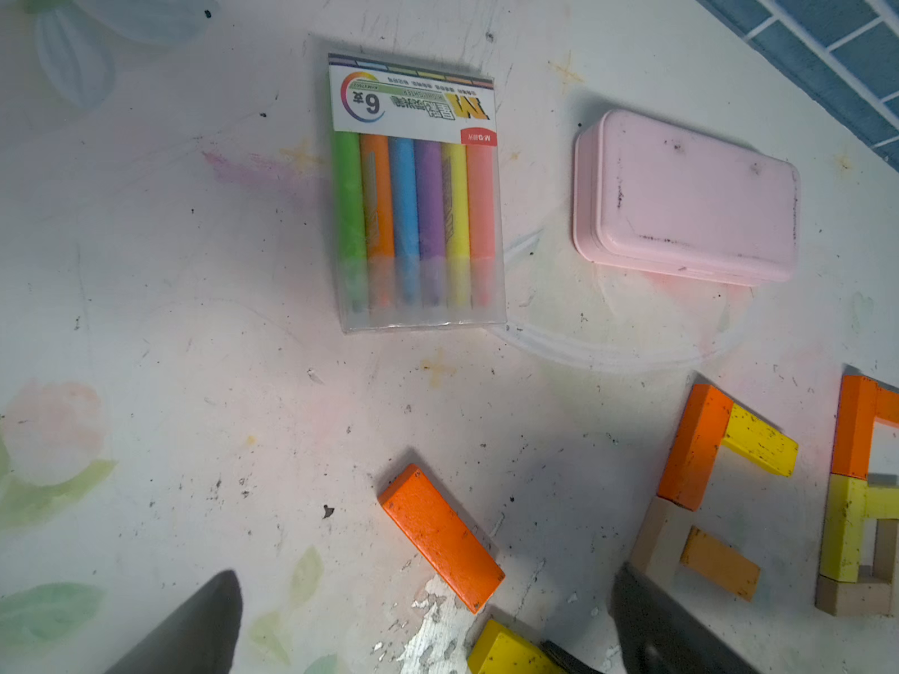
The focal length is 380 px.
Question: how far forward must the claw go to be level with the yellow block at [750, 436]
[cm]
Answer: approximately 18.1 cm

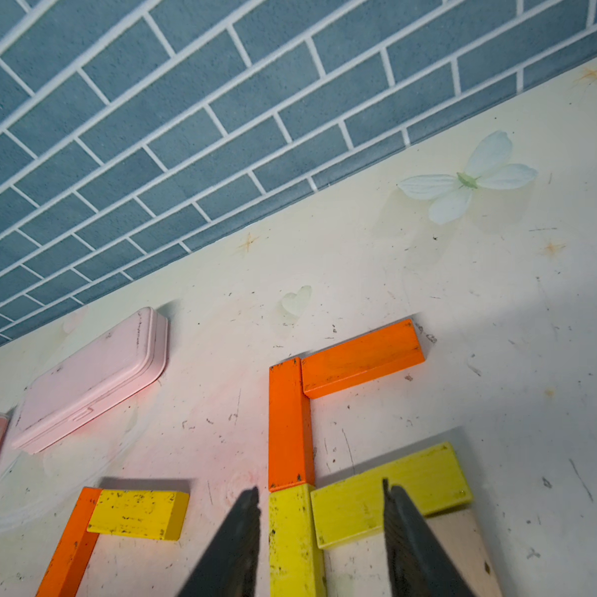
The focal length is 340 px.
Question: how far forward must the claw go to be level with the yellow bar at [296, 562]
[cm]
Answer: approximately 4.9 cm

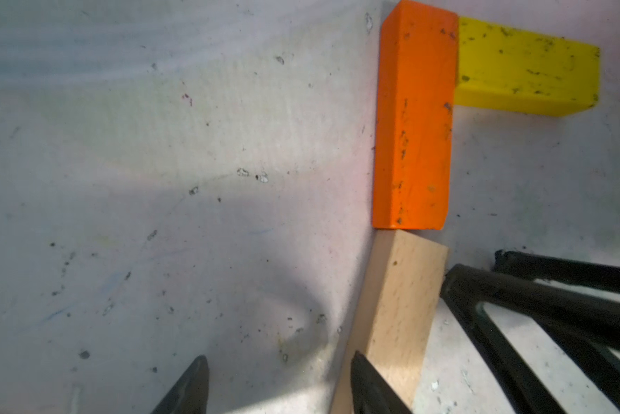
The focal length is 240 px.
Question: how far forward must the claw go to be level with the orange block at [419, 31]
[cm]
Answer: approximately 5.5 cm

